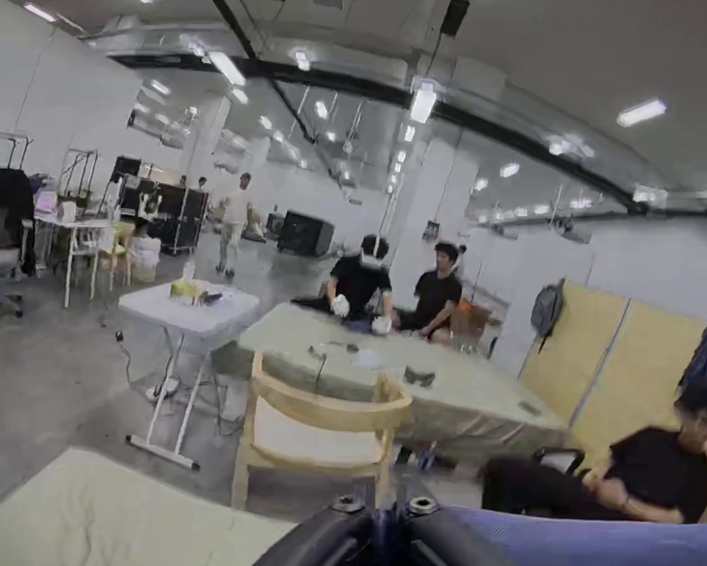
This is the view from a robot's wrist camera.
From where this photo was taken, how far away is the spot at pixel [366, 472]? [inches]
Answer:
43.5 inches or so.
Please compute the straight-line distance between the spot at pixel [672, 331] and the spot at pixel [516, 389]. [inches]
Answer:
That's roughly 43.6 inches.
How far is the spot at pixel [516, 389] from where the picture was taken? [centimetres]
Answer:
Around 212.0 centimetres.
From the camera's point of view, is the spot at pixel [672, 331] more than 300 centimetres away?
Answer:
no
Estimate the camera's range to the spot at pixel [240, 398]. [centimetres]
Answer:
It's about 178.6 centimetres away.
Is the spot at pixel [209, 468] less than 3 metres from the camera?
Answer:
yes
